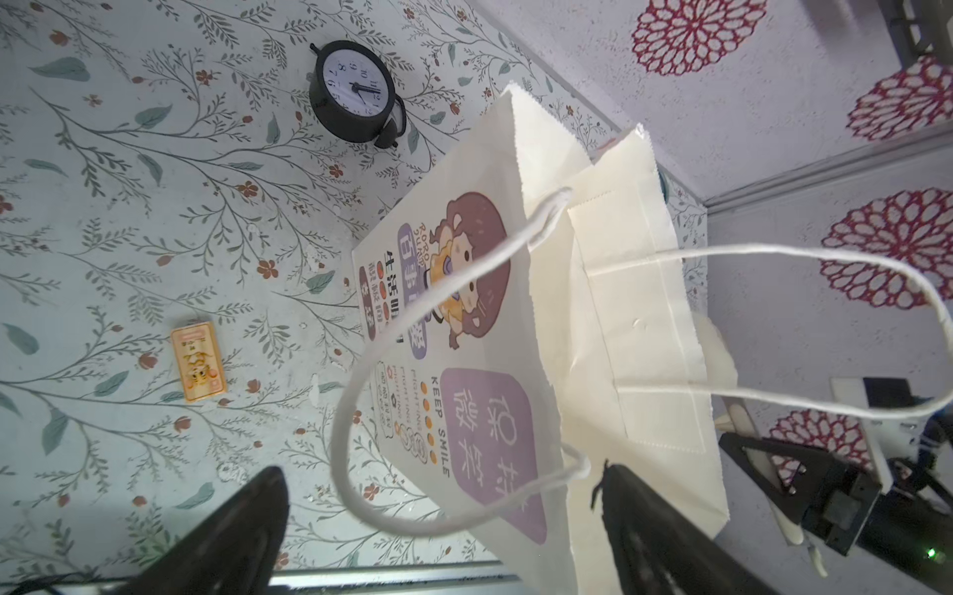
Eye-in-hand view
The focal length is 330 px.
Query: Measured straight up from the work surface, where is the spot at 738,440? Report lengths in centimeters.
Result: 20.0 centimetres
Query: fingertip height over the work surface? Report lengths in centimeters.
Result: 27.8 centimetres
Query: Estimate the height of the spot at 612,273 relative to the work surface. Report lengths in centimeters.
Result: 23.6 centimetres
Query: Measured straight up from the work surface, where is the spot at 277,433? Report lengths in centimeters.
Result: 0.0 centimetres
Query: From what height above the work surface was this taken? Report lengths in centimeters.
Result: 36.6 centimetres
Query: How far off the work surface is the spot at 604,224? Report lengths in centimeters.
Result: 24.0 centimetres
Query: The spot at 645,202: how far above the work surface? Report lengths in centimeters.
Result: 26.5 centimetres
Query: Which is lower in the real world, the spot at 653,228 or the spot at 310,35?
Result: the spot at 310,35
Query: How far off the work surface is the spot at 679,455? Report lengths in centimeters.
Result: 25.4 centimetres
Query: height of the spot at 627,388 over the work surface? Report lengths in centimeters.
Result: 23.0 centimetres
